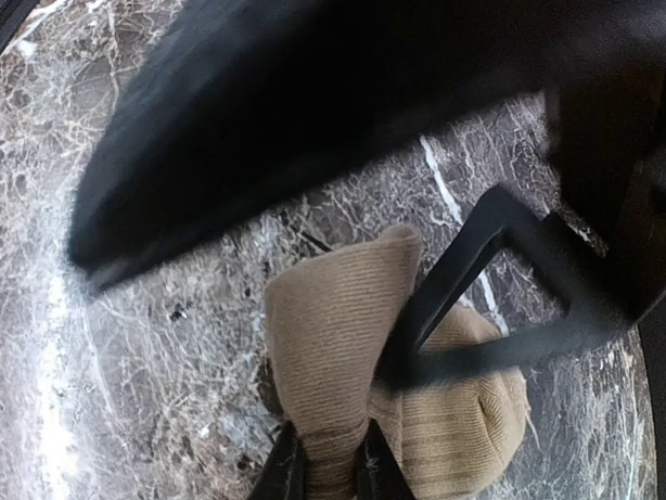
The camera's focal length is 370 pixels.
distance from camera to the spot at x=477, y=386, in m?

roughly 0.113 m

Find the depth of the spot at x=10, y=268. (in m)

roughly 0.081 m

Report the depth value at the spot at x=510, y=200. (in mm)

roughly 110 mm

